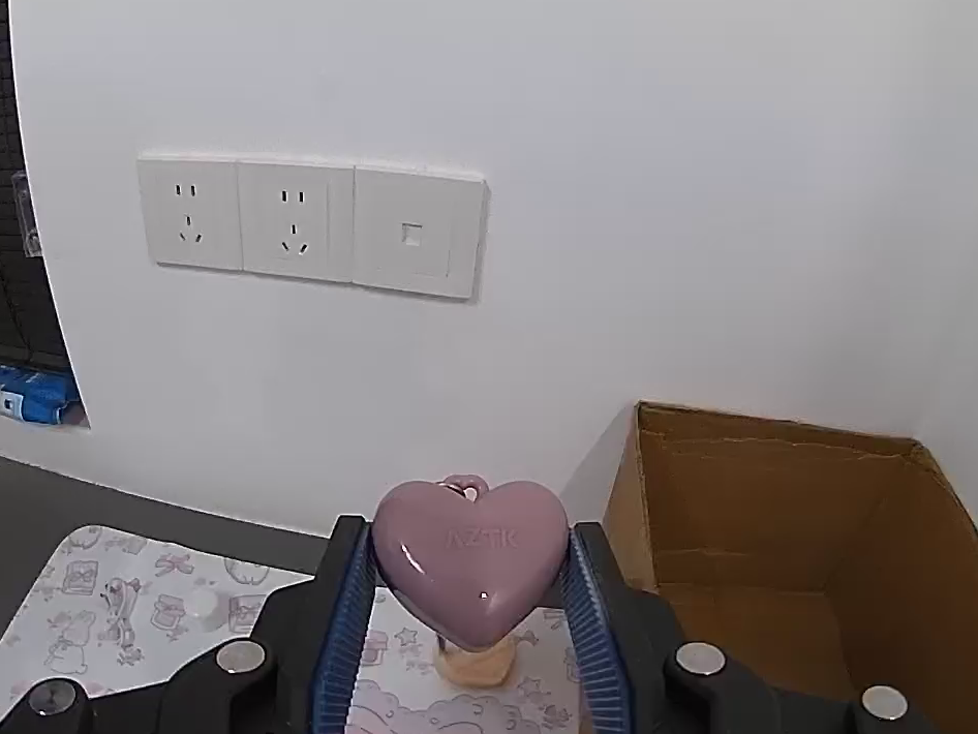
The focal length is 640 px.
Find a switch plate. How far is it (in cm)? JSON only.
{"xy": [417, 232], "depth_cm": 41.0}
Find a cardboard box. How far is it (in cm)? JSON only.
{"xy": [830, 558], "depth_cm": 52.8}
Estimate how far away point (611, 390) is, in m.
0.465
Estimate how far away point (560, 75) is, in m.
0.344
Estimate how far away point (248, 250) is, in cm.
43.2
